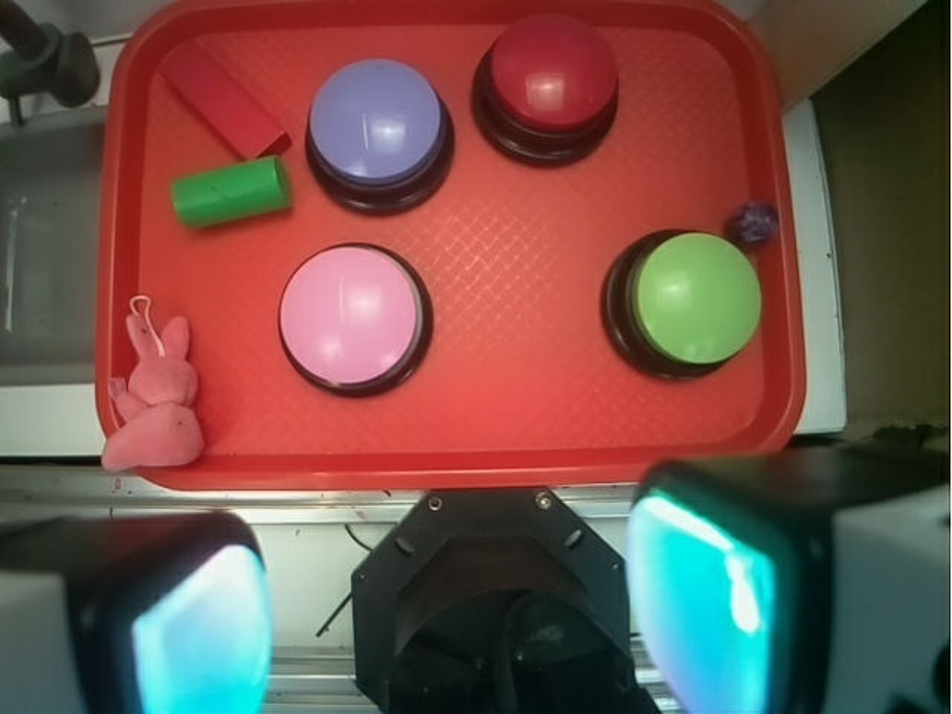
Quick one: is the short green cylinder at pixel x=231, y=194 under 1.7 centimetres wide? nope
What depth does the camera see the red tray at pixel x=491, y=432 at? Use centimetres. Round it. Maybe 28 centimetres.
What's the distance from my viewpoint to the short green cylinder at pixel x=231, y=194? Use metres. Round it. About 0.26 metres.
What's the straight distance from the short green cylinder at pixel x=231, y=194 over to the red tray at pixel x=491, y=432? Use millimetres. Around 193 millimetres.
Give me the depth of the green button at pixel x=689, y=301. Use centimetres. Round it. Close to 25 centimetres.
